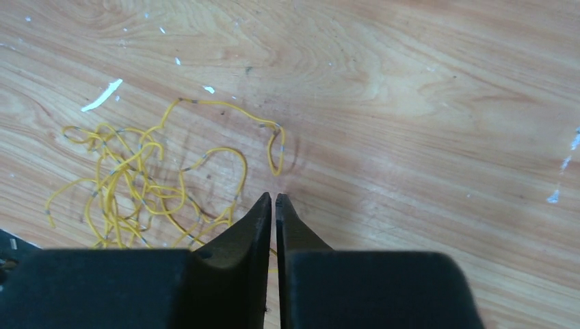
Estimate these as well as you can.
What's the depth to the spot at pixel column 211, row 25? Round it. Spell it out.
seventeen centimetres
how far the spot at pixel column 425, row 306 from the spot at pixel column 500, row 279
Round it. Spell it out.
sixteen centimetres
From where this photo was taken, how far away is the spot at pixel column 353, row 229? Round it. Spell it out.
sixteen centimetres
